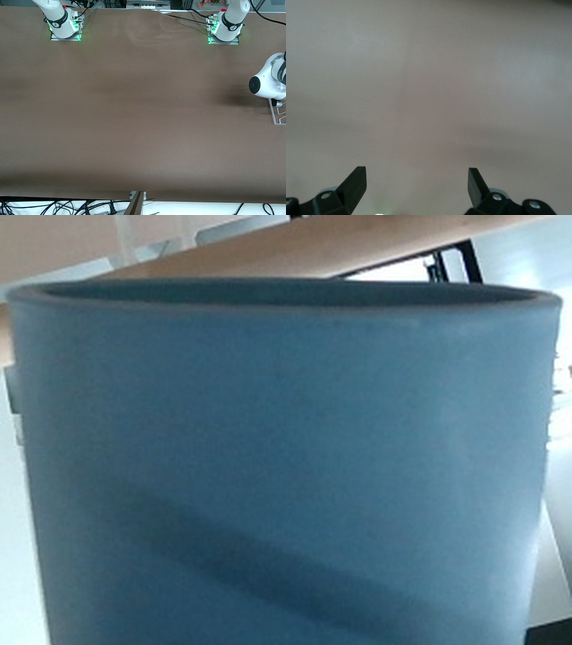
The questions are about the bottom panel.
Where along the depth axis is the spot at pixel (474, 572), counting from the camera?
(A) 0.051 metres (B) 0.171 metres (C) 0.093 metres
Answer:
C
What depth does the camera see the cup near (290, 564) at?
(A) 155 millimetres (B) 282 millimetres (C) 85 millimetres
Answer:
C
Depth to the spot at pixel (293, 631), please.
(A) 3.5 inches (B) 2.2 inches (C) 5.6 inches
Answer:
A
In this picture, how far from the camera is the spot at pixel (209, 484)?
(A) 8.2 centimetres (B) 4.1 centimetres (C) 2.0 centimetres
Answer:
A
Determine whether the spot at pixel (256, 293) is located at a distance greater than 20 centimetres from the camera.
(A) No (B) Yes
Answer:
A
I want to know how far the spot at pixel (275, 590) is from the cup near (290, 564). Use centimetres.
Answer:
0.4 centimetres.
